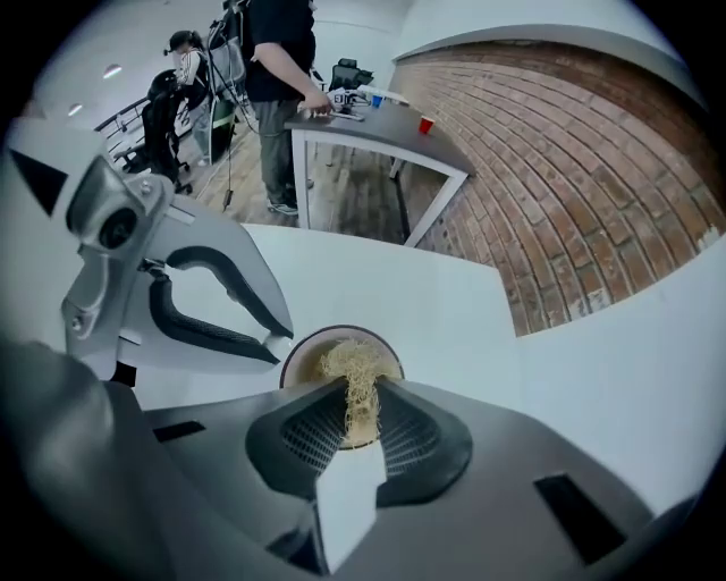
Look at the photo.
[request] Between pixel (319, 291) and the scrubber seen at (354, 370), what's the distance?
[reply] 128 mm
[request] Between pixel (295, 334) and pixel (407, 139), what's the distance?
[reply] 789 mm
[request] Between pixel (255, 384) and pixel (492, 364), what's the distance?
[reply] 329 mm
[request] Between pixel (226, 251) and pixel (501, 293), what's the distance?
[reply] 402 mm
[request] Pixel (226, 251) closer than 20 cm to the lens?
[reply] Yes
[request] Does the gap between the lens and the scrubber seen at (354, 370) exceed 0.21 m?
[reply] No
